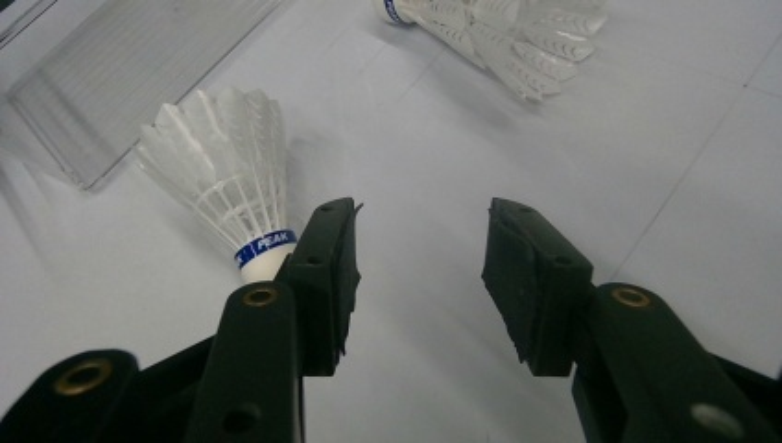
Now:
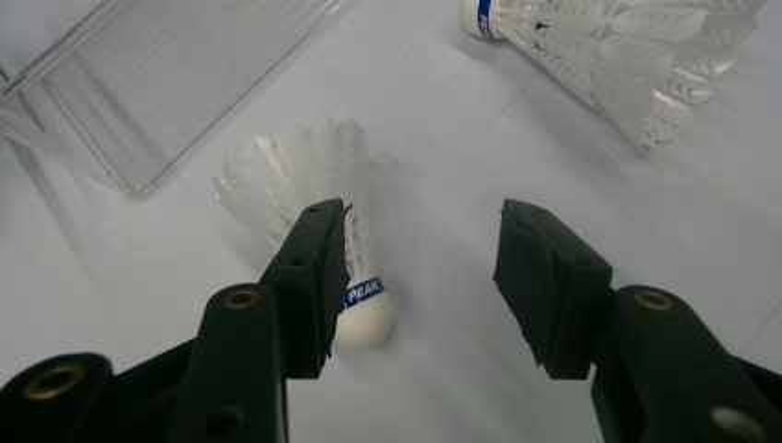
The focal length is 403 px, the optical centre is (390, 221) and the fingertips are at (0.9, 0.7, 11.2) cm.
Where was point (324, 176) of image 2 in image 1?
[230, 139]
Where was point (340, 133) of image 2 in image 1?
[246, 102]
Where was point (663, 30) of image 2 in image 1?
out of view
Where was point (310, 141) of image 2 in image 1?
[216, 107]
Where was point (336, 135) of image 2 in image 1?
[242, 103]
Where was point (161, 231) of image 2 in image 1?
[111, 219]
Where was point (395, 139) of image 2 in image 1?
[319, 118]
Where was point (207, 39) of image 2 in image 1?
[158, 48]
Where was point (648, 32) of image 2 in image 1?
out of view
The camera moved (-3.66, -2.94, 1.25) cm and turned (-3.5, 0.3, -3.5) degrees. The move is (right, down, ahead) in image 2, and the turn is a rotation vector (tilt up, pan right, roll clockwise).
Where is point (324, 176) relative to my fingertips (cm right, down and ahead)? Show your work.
In image 1: (230, 139)
Lens distortion: small
Corrected for the turn = (230, 139) rotated by (3.5, -0.3, 3.5) degrees = (231, 103)
Parallax in x = 231 - 324 = -93 px
Pixels from centre = 231 - 390 = -159 px
Depth = (focal length * move right - pixels from centre * move ahead) / parallax = (403 * (-3.66) - (-159) * 1.25) / (-93) = (-1474.98 - (-198.75)) / (-93) = -1276.23 / (-93) = 13.7 cm
Right of the camera = (x - centre x) * depth / focal length = (324 - 390) * 13.7 / 403 = -2.2 cm
Down from the camera = (y - centre y) * depth / focal length = (176 - 221) * 13.7 / 403 = -1.5 cm
From the fingertips = (right, down, depth) - fingertips = (-2.2, -1.5, 13.7) - (0.9, 0.7, 11.2) = (-3.1, -2.2, 2.5) cm
Between the fingers? no
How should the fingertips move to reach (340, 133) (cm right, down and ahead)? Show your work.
In image 1: (246, 102)
Lens distortion: small
Corrected for the turn = (246, 102) rotated by (3.5, -0.3, 3.5) degrees = (249, 66)
Parallax in x = 249 - 340 = -91 px
Pixels from centre = 249 - 390 = -141 px
Depth = (focal length * move right - pixels from centre * move ahead) / parallax = (403 * (-3.66) - (-141) * 1.25) / (-91) = (-1474.98 - (-176.25)) / (-91) = -1298.73 / (-91) = 14.3 cm
Right of the camera = (x - centre x) * depth / focal length = (340 - 390) * 14.3 / 403 = -1.8 cm
Down from the camera = (y - centre y) * depth / focal length = (133 - 221) * 14.3 / 403 = -3.1 cm
From the fingertips = (right, down, depth) - fingertips = (-1.8, -3.1, 14.3) - (0.9, 0.7, 11.2) = (-2.7, -3.8, 3.1) cm
Between the fingers? no
